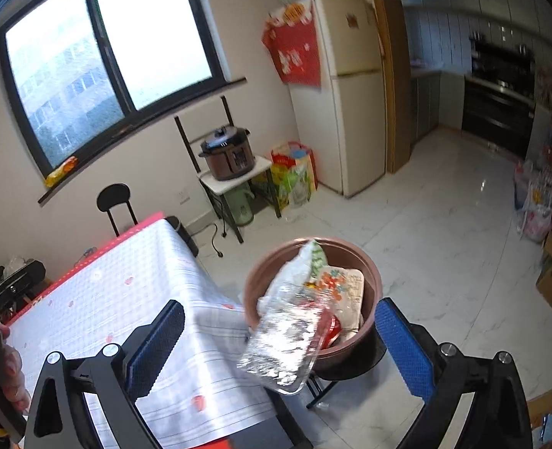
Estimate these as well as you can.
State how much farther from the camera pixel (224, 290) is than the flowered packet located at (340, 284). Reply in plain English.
The additional distance from the camera to pixel (224, 290), beyond the flowered packet located at (340, 284), is 87.5 cm.
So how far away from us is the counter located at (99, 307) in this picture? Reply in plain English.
The distance between the lens and the counter located at (99, 307) is 45.0 cm.
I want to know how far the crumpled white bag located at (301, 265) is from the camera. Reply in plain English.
The distance from the camera to the crumpled white bag located at (301, 265) is 44.1 cm.
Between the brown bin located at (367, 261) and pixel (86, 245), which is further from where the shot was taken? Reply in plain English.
In this photo, of pixel (86, 245) and the brown bin located at (367, 261), the more distant one is pixel (86, 245).
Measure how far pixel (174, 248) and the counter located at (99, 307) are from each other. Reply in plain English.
The estimated distance from the counter located at (99, 307) to pixel (174, 248) is 27.0 cm.
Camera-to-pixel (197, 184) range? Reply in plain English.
From the lens, pixel (197, 184) is about 161.0 cm away.
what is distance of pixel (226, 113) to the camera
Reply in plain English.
Pixel (226, 113) is at a depth of 147.0 cm.
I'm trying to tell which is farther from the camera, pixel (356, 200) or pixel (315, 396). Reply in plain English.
Out of pixel (356, 200) and pixel (315, 396), the one further from the camera is pixel (356, 200).
